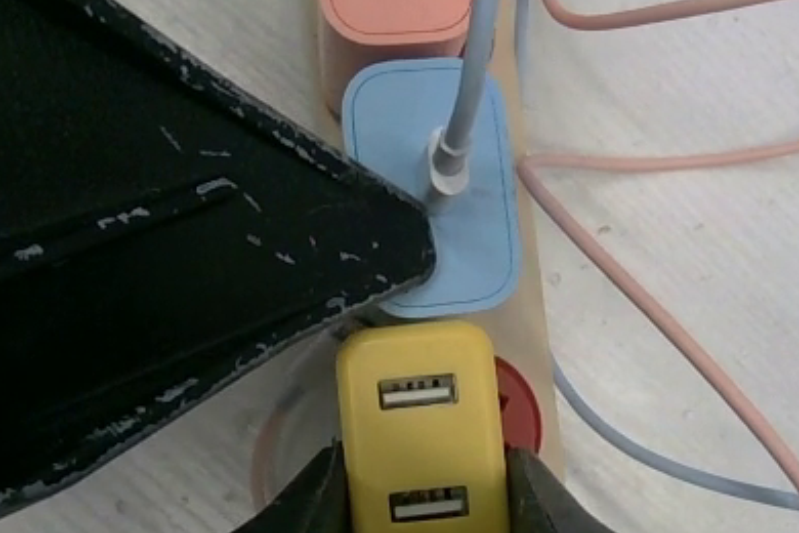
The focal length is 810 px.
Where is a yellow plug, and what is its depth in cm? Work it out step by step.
Pixel: (416, 384)
Edges: (344, 454), (501, 440)
Span in the image = √((501 − 344)² + (454 − 440)²) = 158 px
Actual span ≈ 2.5 cm
Distance from the camera = focal length × actual span / span in the image = 810 × 2.5 / 158 = 12.8 cm
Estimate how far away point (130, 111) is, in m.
0.093
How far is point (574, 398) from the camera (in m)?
0.215
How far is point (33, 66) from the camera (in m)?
0.085
